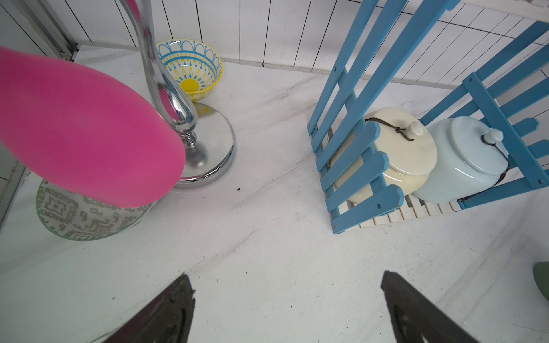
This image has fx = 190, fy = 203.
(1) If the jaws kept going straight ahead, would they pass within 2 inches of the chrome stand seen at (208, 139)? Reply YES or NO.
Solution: NO.
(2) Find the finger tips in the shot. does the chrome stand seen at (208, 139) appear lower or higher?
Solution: Higher.
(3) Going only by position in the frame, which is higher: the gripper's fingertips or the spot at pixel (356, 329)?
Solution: The gripper's fingertips.
